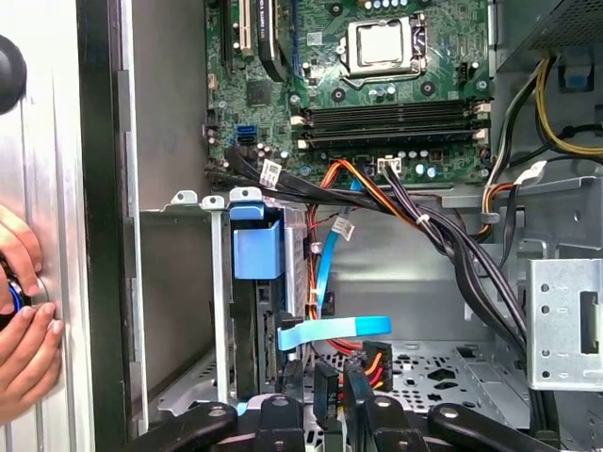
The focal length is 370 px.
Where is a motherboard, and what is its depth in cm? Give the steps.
Pixel: (375, 84)
Edge pixels: (208, 92), (490, 92)
Size in pixels = 490 - 208 = 282 px
True size: about 24.4 cm
Depth = focal length * true size / size in pixels = 370 * 24.4 / 282 = 32.0 cm
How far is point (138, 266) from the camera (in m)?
0.193
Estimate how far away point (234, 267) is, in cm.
20.1
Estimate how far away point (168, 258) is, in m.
0.271
